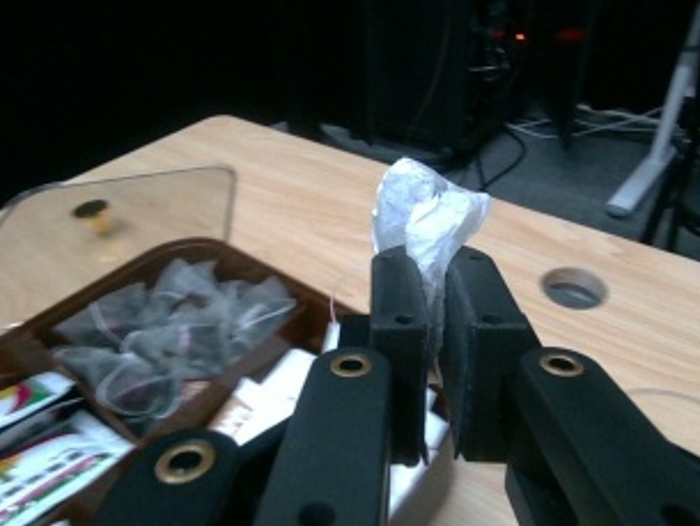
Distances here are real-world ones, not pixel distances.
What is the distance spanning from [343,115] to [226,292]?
4.686 feet

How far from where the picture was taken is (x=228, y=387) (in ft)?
0.933

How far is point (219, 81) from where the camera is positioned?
1.286m

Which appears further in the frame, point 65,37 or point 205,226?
point 65,37

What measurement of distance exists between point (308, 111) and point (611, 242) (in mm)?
1315

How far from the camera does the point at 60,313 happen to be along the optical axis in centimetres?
32.4

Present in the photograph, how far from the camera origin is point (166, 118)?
116.9cm

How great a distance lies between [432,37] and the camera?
146.6cm

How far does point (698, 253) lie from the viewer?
3.582ft

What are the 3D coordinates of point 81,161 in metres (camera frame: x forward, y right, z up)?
(1.016, -0.531, 0.201)

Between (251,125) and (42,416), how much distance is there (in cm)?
49.4

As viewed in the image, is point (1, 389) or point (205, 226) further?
point (205, 226)

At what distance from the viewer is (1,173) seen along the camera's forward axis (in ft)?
2.944

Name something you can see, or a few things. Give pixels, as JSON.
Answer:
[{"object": "small crumpled white sachet", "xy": [421, 217]}]

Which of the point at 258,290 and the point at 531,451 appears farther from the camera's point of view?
the point at 258,290

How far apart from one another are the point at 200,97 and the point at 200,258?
100.2 cm

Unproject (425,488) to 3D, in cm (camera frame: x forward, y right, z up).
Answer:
(23.3, 3.6, -10.7)

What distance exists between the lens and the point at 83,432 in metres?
0.281
